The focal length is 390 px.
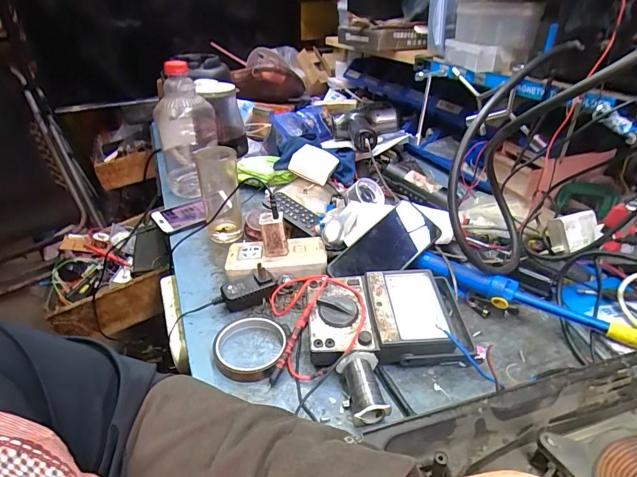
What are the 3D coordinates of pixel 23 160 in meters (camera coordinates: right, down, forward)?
(-1.283, -0.339, 1.687)

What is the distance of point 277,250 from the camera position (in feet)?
1.856

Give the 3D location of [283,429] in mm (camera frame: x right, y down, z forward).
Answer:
(-25, 140, 282)

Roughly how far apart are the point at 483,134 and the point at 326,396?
0.544m

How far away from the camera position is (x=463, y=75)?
65.2 cm

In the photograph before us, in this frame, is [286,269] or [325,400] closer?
[325,400]

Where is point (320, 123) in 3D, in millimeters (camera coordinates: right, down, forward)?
(6, -308, 1031)

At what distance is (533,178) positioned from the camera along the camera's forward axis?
0.677 m

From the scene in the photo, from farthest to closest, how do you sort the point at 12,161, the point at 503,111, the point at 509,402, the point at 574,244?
the point at 12,161 > the point at 503,111 > the point at 574,244 > the point at 509,402

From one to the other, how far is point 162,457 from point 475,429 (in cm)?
26.9

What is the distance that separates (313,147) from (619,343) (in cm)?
59.8

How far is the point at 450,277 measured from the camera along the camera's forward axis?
53.6 cm

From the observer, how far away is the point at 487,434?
0.358m

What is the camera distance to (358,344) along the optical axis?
1.399 feet

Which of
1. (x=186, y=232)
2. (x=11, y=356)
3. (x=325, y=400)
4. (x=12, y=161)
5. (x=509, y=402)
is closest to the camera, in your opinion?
(x=11, y=356)

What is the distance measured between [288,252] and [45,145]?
159.9cm

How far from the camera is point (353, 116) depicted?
35.33 inches

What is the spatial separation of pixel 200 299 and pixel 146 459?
27.3 cm

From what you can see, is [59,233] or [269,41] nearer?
[269,41]

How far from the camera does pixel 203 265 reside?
61.8 centimetres

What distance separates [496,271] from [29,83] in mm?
1872

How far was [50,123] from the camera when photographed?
1622 millimetres

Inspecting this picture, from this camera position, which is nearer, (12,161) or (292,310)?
(292,310)
